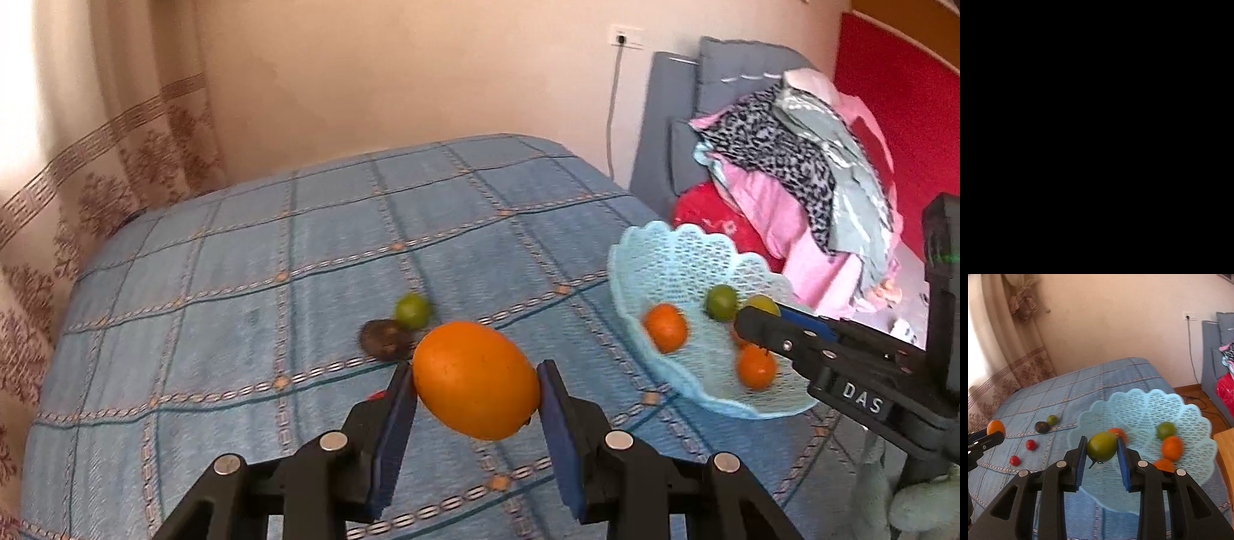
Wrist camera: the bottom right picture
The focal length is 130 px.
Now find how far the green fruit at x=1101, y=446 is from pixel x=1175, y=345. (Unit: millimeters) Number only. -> 1391
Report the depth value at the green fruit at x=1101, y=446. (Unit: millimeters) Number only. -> 105
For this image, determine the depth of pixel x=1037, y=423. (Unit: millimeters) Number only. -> 317
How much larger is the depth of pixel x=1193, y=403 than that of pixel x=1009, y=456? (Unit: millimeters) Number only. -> 893
